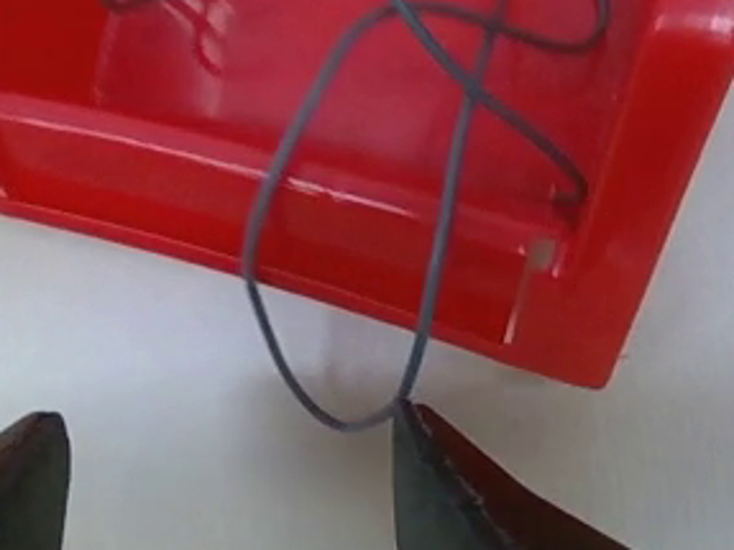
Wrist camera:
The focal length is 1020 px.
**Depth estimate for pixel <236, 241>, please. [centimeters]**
about 15.6 centimeters

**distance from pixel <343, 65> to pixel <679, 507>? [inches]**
about 3.8 inches

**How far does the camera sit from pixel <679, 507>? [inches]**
about 7.0 inches

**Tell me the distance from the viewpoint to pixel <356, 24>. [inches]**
about 7.3 inches

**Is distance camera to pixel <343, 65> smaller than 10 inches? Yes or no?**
yes

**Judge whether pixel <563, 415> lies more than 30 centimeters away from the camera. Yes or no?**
no

